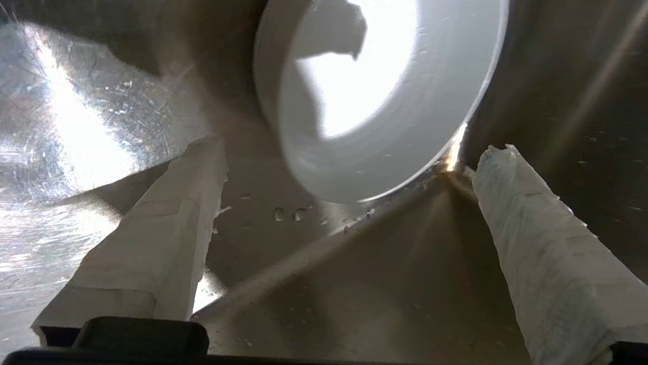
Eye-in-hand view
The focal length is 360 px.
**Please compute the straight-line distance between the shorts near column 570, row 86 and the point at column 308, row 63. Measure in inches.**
not found

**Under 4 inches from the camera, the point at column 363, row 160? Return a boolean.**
false

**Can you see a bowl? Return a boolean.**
true

